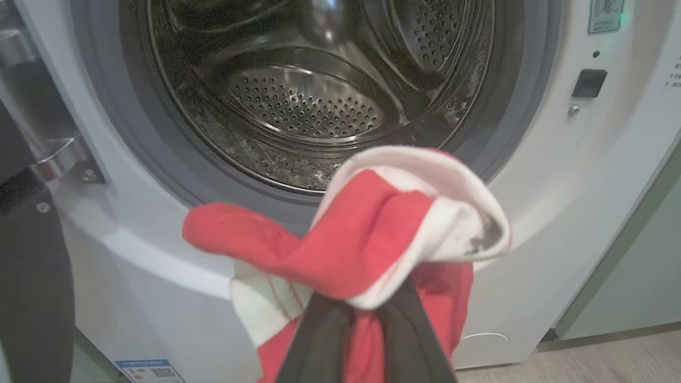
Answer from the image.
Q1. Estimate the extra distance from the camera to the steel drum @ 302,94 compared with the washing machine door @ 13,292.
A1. 42.5 cm

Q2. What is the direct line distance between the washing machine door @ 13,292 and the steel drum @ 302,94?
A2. 50.8 cm

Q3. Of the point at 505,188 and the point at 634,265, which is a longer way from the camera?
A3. the point at 634,265

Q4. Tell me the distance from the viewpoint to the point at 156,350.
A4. 42.5 cm

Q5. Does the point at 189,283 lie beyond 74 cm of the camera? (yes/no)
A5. no

